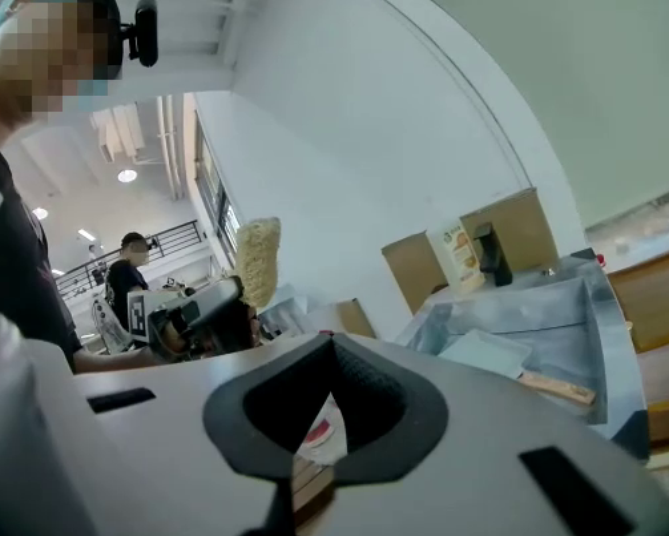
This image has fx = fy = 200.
> Which of the spot at pixel <229, 200> and the spot at pixel <487, 363> is at the front, depth-wise? Tell me briefly.
The spot at pixel <487, 363> is closest.
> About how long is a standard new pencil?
A standard new pencil is about 19 centimetres long.
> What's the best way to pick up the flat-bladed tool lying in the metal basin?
Grip it by its handle
> What distance separates the spot at pixel <165, 266> from the camera? [m] Tell me briefly.
Maybe 4.666 m.
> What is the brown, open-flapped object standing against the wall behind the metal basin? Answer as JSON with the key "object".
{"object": "cardboard box"}
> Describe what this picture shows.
A wide-angle view from a gripper shows a bright indoor space with a person close by on the left, another person in the background, a fluffy yellowish object in the middle, and a grey metal basin holding a flat tool on the right.
> Can you tell if the spot at pixel <341, 67> is closer to the camera than the point @ <488, 354>?
no
